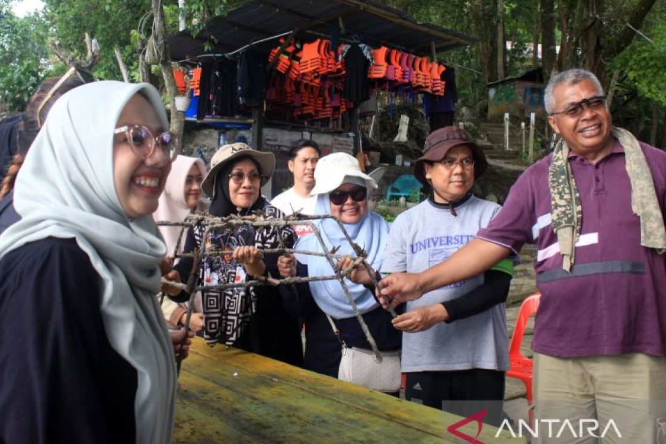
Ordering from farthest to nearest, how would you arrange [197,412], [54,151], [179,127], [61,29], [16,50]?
[16,50]
[61,29]
[179,127]
[197,412]
[54,151]

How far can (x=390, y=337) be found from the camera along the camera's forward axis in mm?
2918

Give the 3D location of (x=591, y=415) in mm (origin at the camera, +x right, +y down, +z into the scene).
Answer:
(946, 708, 2264)

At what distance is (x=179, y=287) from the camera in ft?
7.04

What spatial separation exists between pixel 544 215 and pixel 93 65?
2220 millimetres

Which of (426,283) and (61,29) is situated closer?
(426,283)

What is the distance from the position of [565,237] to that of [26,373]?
1754 millimetres

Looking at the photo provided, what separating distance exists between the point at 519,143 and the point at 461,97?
4.93 m

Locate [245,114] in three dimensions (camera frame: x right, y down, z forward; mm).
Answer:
(-1261, -1547, 8964)

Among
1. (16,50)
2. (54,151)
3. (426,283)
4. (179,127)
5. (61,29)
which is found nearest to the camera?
(54,151)

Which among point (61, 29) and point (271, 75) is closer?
point (271, 75)

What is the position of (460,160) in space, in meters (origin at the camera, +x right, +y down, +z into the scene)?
(0.56, -0.27, 2.73)

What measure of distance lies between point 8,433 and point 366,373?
1910 millimetres

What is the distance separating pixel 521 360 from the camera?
371 centimetres

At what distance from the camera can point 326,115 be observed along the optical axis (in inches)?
356

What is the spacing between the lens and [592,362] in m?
2.20

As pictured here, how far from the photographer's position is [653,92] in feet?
30.0

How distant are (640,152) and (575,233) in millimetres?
364

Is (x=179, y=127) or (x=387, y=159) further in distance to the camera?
(x=387, y=159)

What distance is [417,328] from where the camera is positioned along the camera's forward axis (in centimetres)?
247

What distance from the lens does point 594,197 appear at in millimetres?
2215

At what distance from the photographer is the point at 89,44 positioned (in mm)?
3470

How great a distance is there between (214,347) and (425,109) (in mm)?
6972
